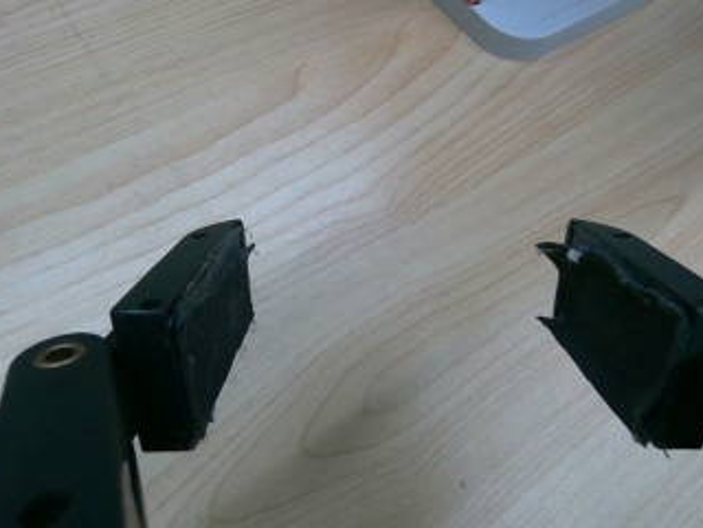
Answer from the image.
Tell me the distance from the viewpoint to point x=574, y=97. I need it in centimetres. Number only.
20.4
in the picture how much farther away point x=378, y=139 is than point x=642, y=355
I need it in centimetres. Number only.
11.2
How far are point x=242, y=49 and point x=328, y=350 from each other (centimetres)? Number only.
13.5
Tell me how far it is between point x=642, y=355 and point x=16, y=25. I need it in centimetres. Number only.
25.0
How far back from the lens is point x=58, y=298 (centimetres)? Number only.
15.4
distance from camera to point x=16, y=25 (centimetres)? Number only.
20.1
